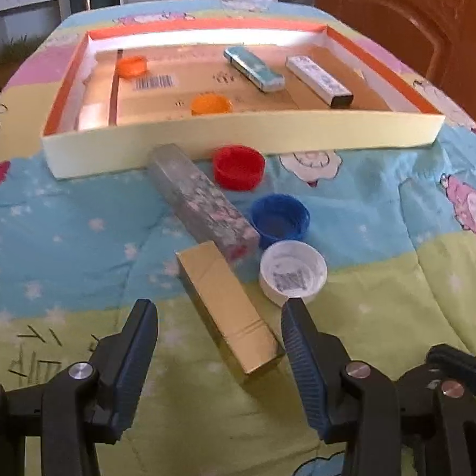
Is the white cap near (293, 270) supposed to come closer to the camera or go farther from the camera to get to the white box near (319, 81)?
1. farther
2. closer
1
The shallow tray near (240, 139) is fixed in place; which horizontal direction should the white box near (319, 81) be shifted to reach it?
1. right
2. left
2
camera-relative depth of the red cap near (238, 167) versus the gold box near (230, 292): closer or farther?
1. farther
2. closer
1
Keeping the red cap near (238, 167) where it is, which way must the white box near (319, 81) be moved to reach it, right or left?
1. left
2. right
1
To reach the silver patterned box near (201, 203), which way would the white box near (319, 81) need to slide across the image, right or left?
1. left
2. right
1
